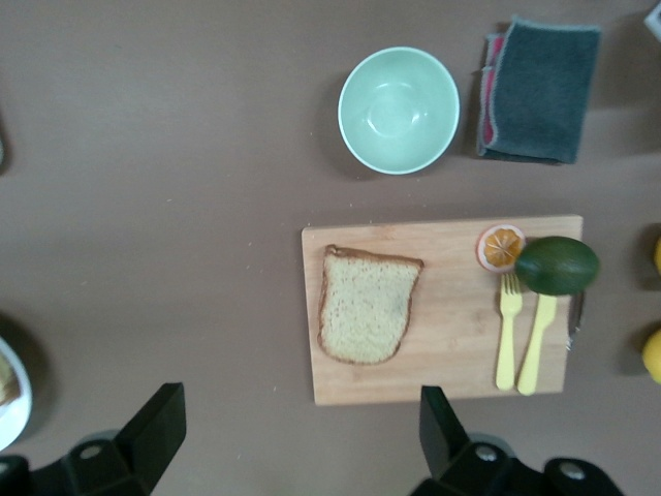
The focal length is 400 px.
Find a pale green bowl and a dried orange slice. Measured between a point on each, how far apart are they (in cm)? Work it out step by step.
Pale green bowl: at (398, 109), depth: about 43.1 cm
Dried orange slice: at (501, 243), depth: about 46.4 cm
Gap in the image plane: about 19.2 cm
Depth gap = 46.4 - 43.1 = 3.3 cm
Total distance = sqrt(gap in the image plane^2 + depth gap^2) = sqrt(19.2^2 + 3.3^2) = 19.5 cm
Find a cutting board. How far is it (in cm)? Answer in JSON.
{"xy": [448, 348], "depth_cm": 50.7}
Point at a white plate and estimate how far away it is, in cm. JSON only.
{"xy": [19, 413], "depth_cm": 51.4}
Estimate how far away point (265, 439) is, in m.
0.559
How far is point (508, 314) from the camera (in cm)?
48.6
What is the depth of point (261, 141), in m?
0.451
